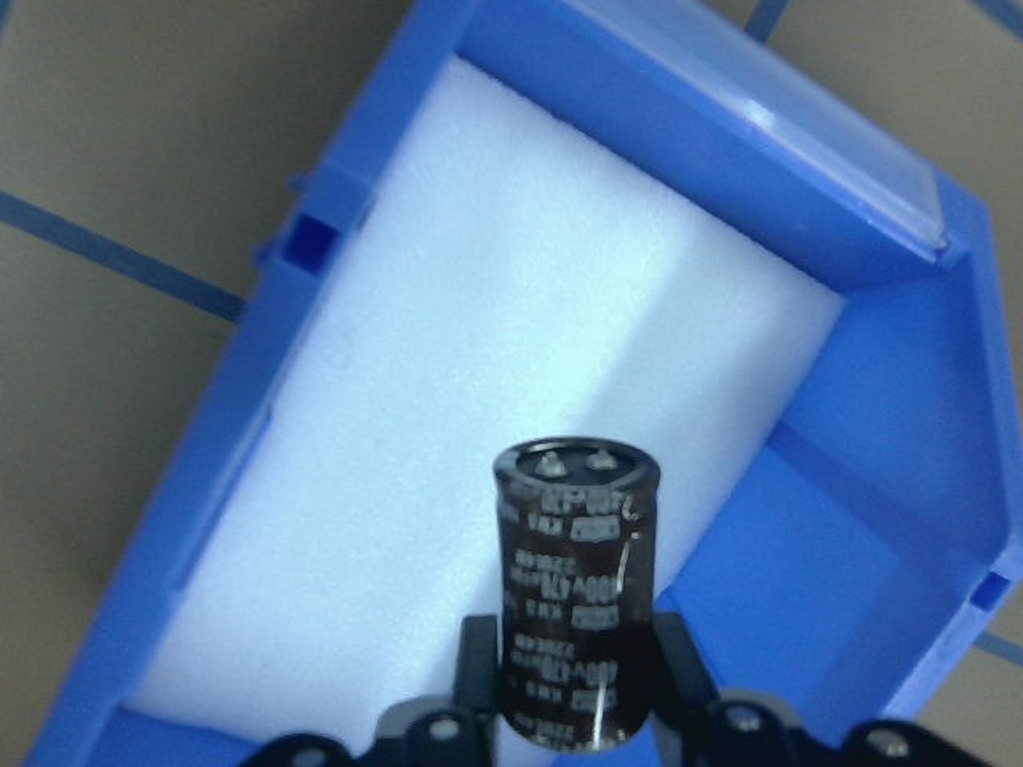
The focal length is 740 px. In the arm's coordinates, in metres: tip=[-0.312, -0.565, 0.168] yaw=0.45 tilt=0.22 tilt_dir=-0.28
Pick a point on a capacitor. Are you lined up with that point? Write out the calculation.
Capacitor: at (574, 590)
Where the gripper would land: (571, 656)
Gap right in the picture ≈ -0.005 m
Gap up in the picture ≈ 0.029 m
Picture right, in the arm's axes = (cos(yaw), sin(yaw)) = (cos(0.45), sin(0.45)) = (0.900, 0.435)
Picture up, in the arm's axes = (-sin(yaw), cos(yaw)) = (-0.435, 0.900)
Move = gap right × picture right + gap up × picture up = -0.005 × (0.900, 0.435) + 0.029 × (-0.435, 0.900) = (-0.017, 0.024) m
New position = tip + move = (-0.312, -0.565) + (-0.017, 0.024) = (-0.329, -0.541) m
Length of the move = √((-0.017)² + 0.024²) = 0.029 m
Lined up (within 0.02 m)? 0.029 ≥ 0.02, so no
